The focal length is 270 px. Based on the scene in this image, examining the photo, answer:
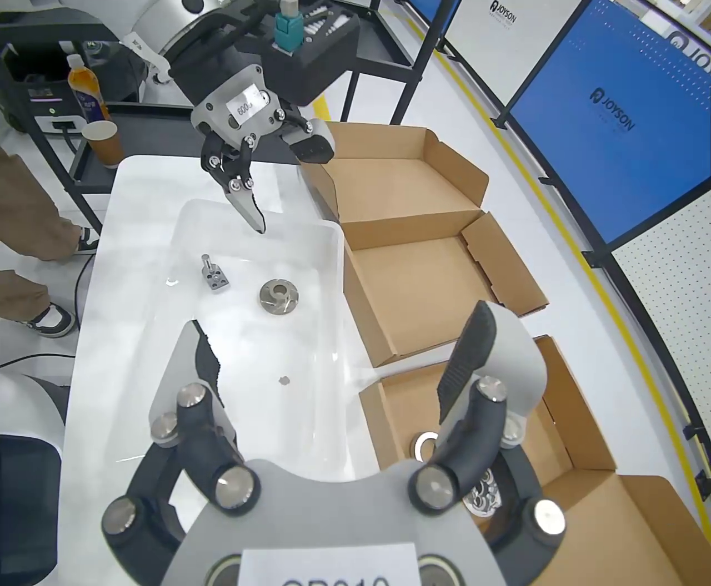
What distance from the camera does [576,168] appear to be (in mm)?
1601

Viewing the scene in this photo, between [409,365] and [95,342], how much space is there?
39.8 centimetres

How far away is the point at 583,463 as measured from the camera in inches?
14.46

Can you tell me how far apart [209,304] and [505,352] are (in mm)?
357

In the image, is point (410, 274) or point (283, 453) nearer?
point (283, 453)

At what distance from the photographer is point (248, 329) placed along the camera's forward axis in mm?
352

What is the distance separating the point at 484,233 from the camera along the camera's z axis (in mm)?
515

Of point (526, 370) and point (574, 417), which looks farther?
point (574, 417)

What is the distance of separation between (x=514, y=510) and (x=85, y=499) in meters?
0.374

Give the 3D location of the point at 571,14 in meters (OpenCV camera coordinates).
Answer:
(1.411, -1.746, 1.473)

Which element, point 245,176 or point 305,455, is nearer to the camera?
point 245,176

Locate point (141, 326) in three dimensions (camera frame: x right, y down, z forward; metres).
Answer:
(-0.252, 0.047, 0.317)

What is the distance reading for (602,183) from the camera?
1.473 m

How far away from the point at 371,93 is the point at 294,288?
5.846 feet

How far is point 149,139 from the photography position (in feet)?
2.200

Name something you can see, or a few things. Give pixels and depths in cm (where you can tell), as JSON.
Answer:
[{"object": "flanged disc", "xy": [278, 296], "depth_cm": 37.3}, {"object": "clear tray", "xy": [183, 220]}]

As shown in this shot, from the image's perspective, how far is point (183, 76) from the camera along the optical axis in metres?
0.196

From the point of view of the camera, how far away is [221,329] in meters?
0.342
